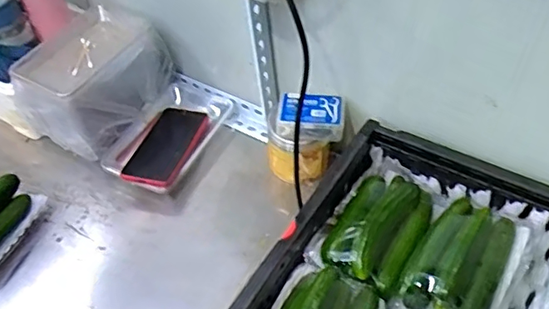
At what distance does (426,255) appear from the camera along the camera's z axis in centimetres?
55.0

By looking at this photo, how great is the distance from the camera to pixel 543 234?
609 millimetres

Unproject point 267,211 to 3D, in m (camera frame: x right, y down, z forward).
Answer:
(-0.010, 0.077, 0.704)

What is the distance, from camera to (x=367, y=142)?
646 millimetres

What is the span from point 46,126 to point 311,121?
0.39 metres

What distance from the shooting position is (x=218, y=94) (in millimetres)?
843

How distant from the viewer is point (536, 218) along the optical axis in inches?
23.61

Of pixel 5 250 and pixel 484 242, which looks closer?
pixel 484 242

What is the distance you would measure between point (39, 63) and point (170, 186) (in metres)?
0.26

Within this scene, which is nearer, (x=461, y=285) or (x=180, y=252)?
(x=461, y=285)

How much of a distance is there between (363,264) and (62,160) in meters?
0.47

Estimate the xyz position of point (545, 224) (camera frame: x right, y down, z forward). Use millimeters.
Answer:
(304, 79, 598)

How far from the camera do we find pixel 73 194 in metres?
0.73

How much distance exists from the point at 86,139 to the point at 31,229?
142 mm

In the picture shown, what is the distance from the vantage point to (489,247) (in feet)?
1.84

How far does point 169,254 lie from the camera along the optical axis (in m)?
0.71

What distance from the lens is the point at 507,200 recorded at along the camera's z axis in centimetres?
60.8

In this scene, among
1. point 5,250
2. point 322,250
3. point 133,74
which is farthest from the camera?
point 133,74

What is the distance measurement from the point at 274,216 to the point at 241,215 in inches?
1.72

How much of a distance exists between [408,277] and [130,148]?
45.2 cm

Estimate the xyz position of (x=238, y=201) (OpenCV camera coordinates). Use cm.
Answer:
(-4.9, 6.4, 70.5)

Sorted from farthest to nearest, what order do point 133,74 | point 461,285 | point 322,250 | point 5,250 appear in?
point 133,74, point 5,250, point 322,250, point 461,285

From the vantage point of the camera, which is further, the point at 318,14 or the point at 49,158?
the point at 49,158
